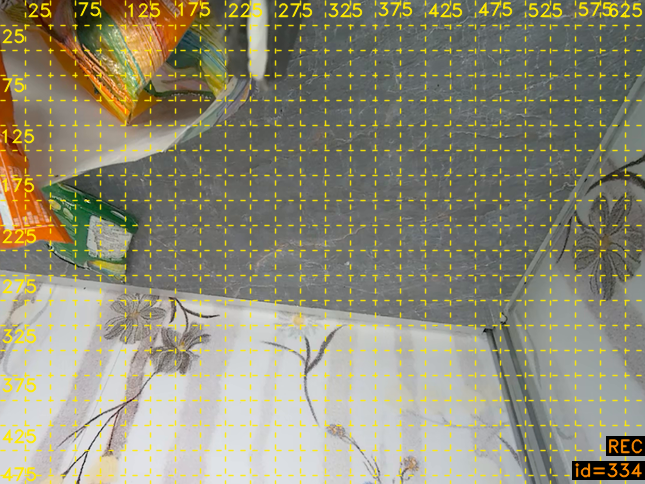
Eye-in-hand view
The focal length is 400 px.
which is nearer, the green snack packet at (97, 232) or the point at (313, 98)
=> The point at (313, 98).
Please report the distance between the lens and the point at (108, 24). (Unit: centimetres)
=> 21.9 cm.
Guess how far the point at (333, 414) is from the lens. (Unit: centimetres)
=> 55.7 cm.
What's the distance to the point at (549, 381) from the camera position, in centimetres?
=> 55.3 cm.
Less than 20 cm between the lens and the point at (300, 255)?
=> No.
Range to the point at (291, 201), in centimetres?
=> 52.4 cm.
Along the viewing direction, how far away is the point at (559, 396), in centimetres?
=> 53.0 cm.
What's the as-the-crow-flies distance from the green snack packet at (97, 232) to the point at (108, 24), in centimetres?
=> 37.3 cm.
